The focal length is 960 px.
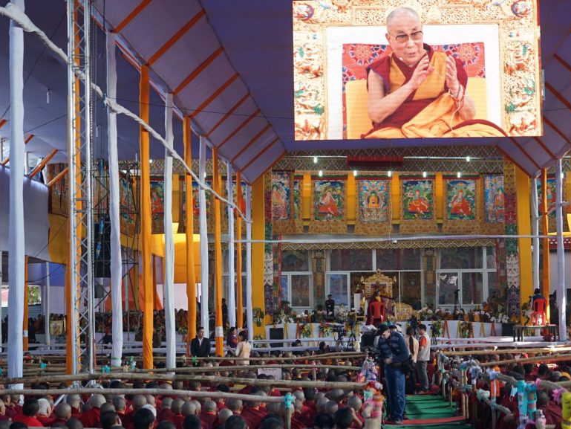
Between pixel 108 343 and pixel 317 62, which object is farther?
pixel 108 343

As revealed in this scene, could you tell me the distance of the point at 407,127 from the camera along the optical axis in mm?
19097

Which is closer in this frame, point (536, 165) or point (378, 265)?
point (536, 165)

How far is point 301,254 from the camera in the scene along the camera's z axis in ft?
134

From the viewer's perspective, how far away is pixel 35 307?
48.9 metres

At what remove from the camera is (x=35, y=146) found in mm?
33852

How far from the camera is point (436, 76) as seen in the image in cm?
1951

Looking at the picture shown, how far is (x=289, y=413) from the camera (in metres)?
8.65

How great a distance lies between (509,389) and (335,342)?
18.3m

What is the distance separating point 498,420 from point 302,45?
10.2 m

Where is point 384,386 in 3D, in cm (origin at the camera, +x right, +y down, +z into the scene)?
(184, 319, 1790)

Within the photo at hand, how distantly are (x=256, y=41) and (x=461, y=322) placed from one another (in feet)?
53.1

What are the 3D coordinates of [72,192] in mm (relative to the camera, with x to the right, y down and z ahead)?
(-3116, -315, 14006)

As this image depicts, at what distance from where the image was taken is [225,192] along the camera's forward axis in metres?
39.8

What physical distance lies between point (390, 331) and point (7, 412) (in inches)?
281

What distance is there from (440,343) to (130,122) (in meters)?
12.2

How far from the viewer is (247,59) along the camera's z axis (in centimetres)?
2454

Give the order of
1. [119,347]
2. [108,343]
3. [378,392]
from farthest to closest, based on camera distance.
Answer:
1. [108,343]
2. [119,347]
3. [378,392]

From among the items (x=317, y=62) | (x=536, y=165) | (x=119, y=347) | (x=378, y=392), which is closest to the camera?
(x=378, y=392)

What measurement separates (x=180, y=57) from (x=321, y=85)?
358 centimetres

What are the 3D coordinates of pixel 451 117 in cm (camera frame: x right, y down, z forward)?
(334, -195, 1931)

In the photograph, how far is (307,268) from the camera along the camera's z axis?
40.9 metres

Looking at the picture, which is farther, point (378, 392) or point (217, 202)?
point (217, 202)
